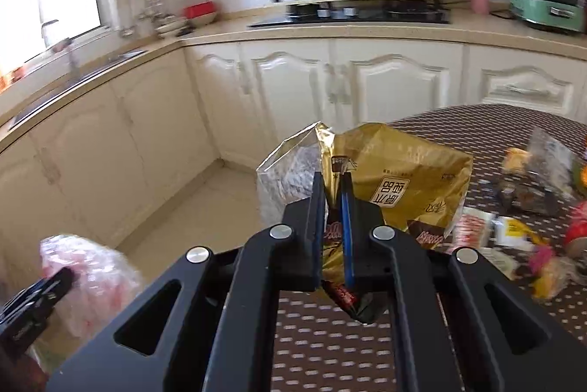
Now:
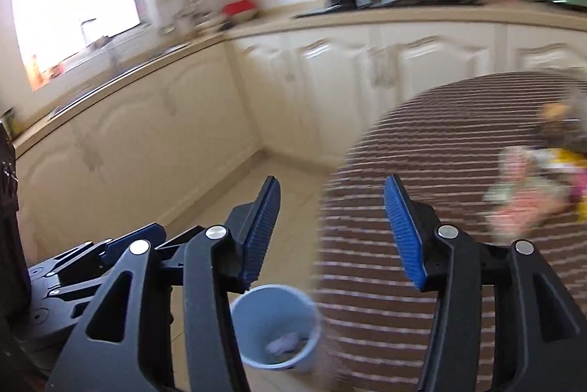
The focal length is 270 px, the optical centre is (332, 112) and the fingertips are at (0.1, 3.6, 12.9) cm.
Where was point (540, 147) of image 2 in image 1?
[498, 213]
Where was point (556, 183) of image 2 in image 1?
[511, 258]
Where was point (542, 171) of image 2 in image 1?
[498, 247]
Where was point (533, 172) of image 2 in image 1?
[489, 245]
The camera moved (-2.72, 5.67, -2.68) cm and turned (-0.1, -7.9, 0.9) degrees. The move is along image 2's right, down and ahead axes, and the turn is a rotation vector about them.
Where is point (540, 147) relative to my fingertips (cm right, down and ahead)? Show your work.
In image 1: (498, 213)
Lens distortion: too large to triangulate
Estimated depth ≈ 23.5 cm
Right of the camera ≈ 23.4 cm
Down from the camera ≈ 3.9 cm
Offset = (right, down, depth) − fingertips = (23.4, 3.9, 23.5) − (0.1, 3.6, 12.9) = (23.3, 0.3, 10.6) cm
Between the fingers? no
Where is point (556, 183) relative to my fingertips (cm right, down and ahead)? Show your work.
In image 1: (511, 258)
Lens distortion: too large to triangulate
Estimated depth ≈ 17.6 cm
Right of the camera ≈ 20.5 cm
Down from the camera ≈ 6.5 cm
Offset = (right, down, depth) − fingertips = (20.5, 6.5, 17.6) − (0.1, 3.6, 12.9) = (20.4, 2.9, 4.7) cm
Between the fingers? no
